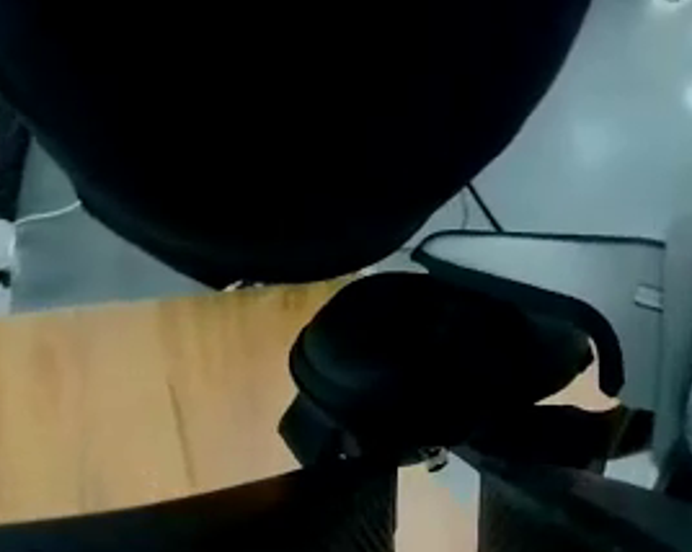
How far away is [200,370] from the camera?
41.2 cm

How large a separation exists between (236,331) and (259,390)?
2.64 inches

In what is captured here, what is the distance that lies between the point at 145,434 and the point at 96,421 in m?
0.058

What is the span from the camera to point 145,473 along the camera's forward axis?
0.388 m

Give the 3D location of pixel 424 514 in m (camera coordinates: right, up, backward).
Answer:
(0.080, -0.276, -0.403)

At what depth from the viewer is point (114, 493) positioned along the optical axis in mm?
381

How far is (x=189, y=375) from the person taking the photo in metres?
0.410

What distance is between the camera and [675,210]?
1.615 m

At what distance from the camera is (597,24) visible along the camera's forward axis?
1730 mm

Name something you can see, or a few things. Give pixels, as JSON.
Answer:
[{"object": "black glasses case", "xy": [442, 354]}]

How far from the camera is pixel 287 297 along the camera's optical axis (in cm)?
43.4

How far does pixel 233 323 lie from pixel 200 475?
0.544 ft

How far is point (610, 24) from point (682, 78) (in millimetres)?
625

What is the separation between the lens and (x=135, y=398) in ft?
1.314

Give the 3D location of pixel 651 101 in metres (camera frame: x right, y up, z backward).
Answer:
(1.730, 1.039, -1.692)
